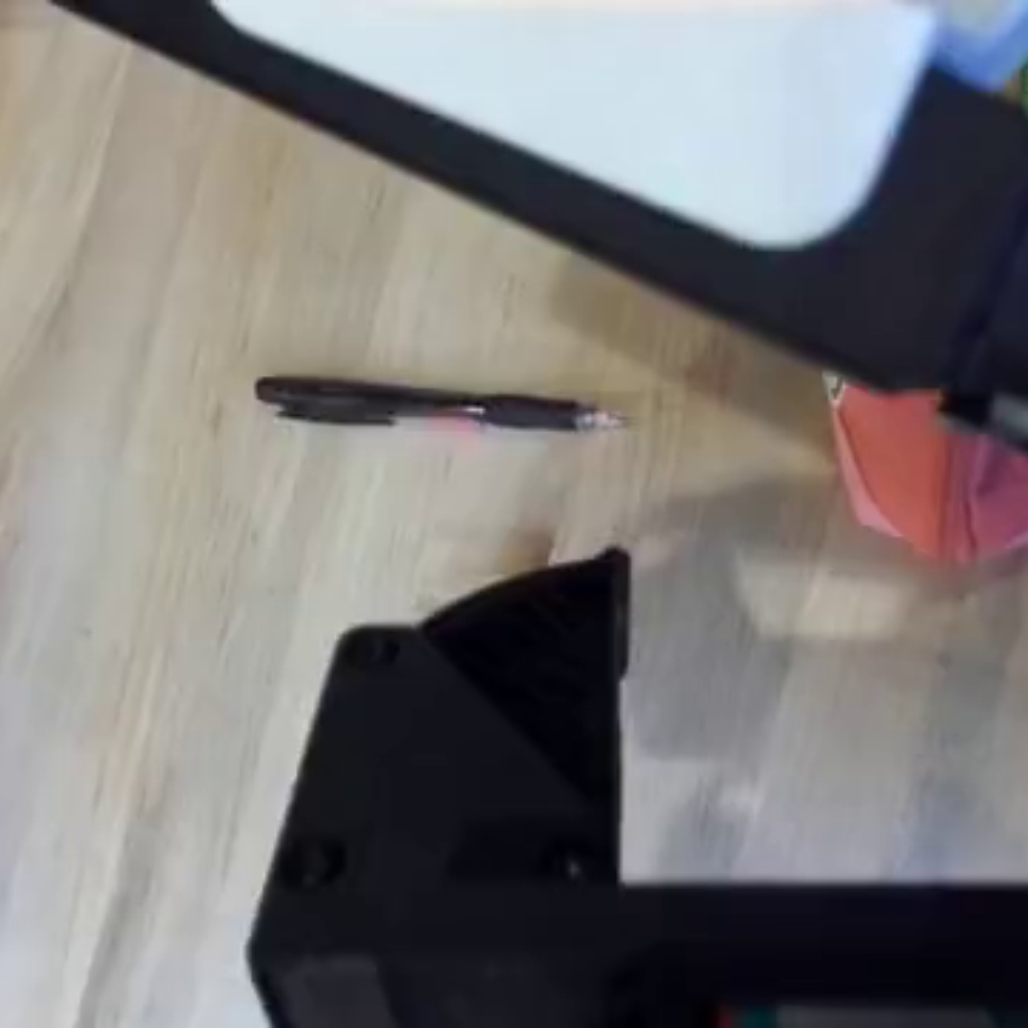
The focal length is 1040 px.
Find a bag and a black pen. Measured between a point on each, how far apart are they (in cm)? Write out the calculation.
Bag: at (955, 478), depth ~ 28.5 cm
Black pen: at (441, 409), depth ~ 37.8 cm
Difference in the image plane ~ 16.0 cm
Depth difference = 37.8 - 28.5 = 9.3 cm
Total distance = sqrt(difference in the image plane**2 + depth difference**2) = sqrt(16.0**2 + 9.3**2) = 18.5 cm
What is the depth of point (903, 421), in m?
0.30
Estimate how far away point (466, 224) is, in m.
0.39
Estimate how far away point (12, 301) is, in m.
0.43
